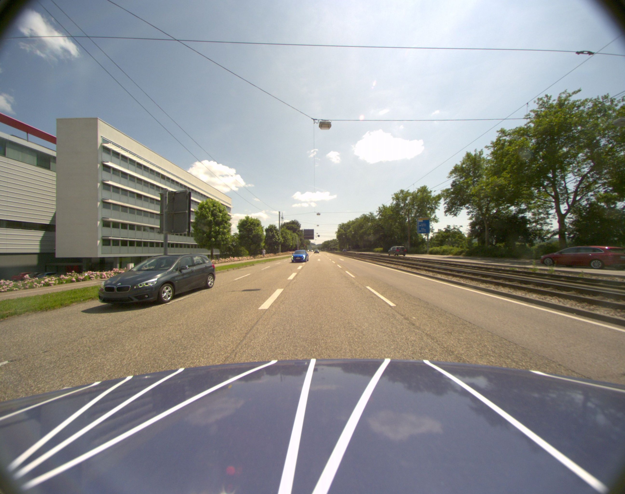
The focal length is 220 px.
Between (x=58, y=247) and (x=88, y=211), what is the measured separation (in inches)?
702

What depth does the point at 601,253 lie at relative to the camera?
45.6ft

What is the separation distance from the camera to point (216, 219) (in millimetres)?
27021

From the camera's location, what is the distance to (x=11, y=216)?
1569 inches

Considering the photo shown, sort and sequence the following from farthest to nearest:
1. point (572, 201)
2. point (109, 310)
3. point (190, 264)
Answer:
1. point (572, 201)
2. point (190, 264)
3. point (109, 310)

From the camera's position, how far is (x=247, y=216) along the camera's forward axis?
39.6 metres

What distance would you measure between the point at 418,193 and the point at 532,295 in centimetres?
5472

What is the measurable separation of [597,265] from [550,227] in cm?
1715

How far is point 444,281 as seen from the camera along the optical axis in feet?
31.7

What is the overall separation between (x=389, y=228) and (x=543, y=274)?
4736cm

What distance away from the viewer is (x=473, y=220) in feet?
124

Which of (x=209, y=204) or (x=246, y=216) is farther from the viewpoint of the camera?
(x=246, y=216)

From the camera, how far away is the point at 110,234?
134 ft

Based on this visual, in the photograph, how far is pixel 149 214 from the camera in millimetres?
50292

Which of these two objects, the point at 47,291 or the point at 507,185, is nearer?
the point at 47,291

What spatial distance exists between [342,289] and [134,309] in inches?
279

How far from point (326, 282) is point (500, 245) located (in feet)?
119

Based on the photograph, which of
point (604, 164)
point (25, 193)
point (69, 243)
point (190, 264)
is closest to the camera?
point (190, 264)

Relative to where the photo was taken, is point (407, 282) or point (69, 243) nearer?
point (407, 282)

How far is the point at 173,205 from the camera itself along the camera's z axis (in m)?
14.2

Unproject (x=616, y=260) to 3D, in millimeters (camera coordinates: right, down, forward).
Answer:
(18014, 682, 13058)

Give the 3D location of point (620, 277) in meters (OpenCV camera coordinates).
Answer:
(14.61, 1.31, 10.45)

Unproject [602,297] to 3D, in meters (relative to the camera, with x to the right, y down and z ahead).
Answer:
(8.54, 1.42, 6.50)
